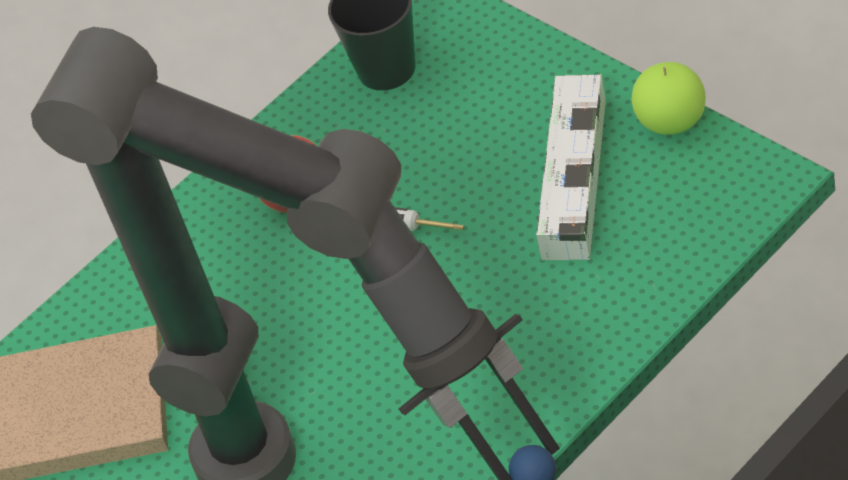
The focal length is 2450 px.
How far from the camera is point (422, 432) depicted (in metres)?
2.182

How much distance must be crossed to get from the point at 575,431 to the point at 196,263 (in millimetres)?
393

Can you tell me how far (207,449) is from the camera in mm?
2167

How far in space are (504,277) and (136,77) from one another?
563 millimetres

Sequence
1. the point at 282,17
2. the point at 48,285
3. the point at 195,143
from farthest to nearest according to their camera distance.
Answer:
1. the point at 282,17
2. the point at 48,285
3. the point at 195,143

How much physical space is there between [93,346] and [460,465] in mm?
379

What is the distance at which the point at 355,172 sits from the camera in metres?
1.921

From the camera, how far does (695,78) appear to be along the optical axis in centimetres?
232.7

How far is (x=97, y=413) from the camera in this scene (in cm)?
223.1

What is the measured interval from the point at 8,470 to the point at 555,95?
631mm

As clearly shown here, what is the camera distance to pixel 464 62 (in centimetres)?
247.1

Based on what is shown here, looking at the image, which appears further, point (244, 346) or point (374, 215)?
point (244, 346)

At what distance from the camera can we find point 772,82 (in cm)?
341.0

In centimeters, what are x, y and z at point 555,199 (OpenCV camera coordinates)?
(12.3, -3.8, 228.1)

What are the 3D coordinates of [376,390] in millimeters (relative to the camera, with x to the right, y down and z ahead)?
(-43, 137, 2221)

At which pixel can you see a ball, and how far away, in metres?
(532, 464), 2.018 metres

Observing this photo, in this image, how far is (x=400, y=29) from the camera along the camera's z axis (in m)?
2.400

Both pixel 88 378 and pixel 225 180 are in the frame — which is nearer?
pixel 225 180
